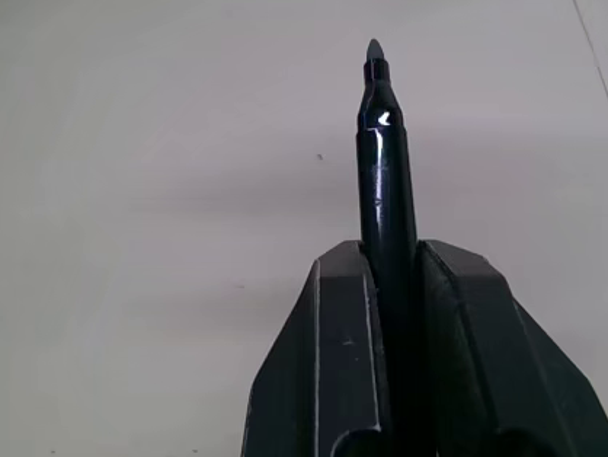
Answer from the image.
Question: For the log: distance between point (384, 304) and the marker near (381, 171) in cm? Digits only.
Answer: 2.3

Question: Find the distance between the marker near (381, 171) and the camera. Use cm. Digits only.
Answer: 9.5

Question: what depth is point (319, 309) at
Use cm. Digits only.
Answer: 7.1

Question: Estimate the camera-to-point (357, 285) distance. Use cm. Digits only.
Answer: 7.6

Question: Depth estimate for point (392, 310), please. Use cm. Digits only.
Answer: 8.5

